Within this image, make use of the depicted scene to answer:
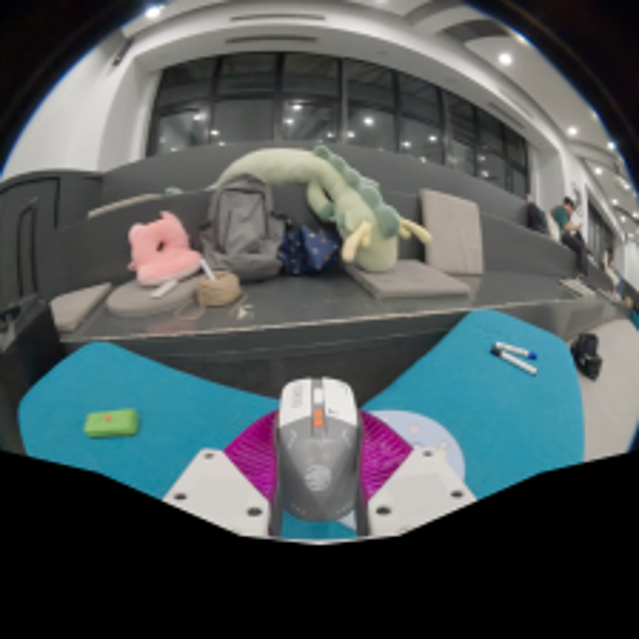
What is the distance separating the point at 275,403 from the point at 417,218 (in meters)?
1.245

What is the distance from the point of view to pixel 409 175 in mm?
1632

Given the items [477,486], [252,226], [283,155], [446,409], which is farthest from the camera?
[283,155]

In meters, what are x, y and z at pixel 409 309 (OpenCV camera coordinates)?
(0.278, -0.028, 0.744)

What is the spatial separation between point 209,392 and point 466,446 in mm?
415

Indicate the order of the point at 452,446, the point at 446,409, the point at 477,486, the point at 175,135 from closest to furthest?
the point at 477,486
the point at 452,446
the point at 446,409
the point at 175,135

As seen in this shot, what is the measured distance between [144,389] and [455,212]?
157.2cm

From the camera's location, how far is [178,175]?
1.260 meters

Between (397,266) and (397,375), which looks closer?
(397,375)

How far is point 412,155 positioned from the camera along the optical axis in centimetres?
239.2

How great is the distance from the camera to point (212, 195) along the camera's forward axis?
934 mm

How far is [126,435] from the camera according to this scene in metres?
0.258

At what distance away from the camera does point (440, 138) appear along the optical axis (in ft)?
7.642

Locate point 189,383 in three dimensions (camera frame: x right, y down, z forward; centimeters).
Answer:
(-23.6, 11.8, 39.9)

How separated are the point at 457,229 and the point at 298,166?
945 mm

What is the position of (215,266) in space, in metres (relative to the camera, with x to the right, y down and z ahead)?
(-0.383, -0.190, 0.849)

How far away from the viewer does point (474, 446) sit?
27.0 centimetres

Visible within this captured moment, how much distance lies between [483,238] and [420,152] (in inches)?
71.86

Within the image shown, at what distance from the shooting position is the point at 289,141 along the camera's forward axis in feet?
4.471

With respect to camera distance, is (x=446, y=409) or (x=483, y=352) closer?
(x=446, y=409)

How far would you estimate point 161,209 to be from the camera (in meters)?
0.884

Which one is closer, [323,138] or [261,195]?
[261,195]

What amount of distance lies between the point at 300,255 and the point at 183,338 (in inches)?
23.28
